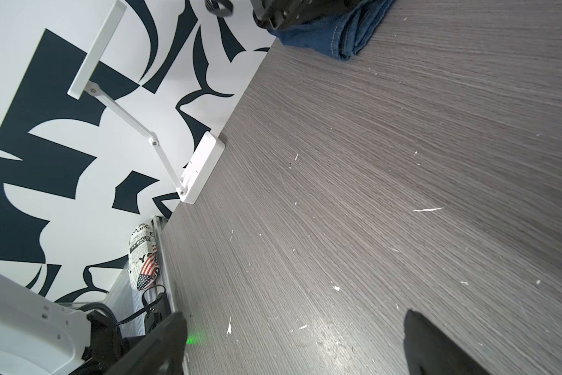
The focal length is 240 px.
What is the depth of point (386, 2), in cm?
32.0
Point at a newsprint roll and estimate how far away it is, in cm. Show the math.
Pixel: (142, 257)
Opposite edges: (139, 225), (146, 290)
Span in the image = sqrt((146 - 139)^2 + (290 - 225)^2) = 65 px
True span: about 15.1 cm
Depth = focal length * true span / span in the image = 240 * 15.1 / 65 = 55.8 cm
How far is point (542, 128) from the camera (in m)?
0.187
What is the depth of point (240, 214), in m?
0.401
